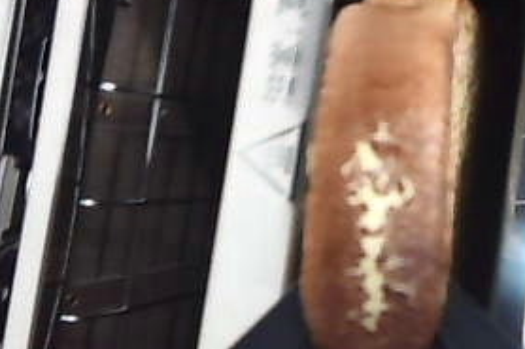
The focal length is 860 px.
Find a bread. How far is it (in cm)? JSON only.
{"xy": [388, 163], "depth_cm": 9.5}
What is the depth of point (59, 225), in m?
0.185
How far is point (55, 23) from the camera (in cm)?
18.7
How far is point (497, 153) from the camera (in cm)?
15.6
